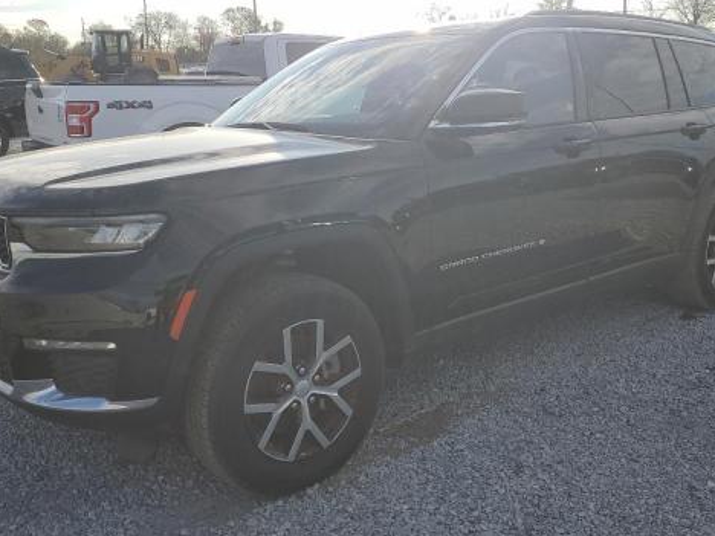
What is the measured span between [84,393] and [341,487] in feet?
3.43

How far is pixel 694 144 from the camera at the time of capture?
167 inches

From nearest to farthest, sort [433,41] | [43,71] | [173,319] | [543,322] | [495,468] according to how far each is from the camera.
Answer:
1. [173,319]
2. [495,468]
3. [433,41]
4. [543,322]
5. [43,71]

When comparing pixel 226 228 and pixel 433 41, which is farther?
pixel 433 41

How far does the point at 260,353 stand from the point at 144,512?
0.77 metres

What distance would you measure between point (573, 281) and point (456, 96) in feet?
4.05

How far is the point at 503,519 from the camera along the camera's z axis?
2.59 m

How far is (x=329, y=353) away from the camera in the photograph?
2.75 meters

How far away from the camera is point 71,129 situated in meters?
7.75

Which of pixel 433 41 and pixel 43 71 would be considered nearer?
pixel 433 41

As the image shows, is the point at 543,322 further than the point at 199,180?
Yes

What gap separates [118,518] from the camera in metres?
2.68

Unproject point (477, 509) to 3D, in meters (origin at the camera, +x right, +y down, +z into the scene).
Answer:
(0.45, 0.89, 2.66)

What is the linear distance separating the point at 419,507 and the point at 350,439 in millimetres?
387

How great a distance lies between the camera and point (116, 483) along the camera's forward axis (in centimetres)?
291

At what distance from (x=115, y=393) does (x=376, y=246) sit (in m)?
1.07

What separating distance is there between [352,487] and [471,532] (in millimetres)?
526

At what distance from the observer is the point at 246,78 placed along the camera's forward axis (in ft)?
29.7

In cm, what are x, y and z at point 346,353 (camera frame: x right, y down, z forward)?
(-4, 33, 281)

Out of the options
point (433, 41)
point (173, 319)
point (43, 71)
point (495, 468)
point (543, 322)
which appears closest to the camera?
point (173, 319)

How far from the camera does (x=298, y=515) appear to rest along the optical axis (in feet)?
8.76

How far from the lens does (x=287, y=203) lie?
8.50ft

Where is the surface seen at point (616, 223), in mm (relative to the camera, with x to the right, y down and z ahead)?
(1409, -241, 3824)
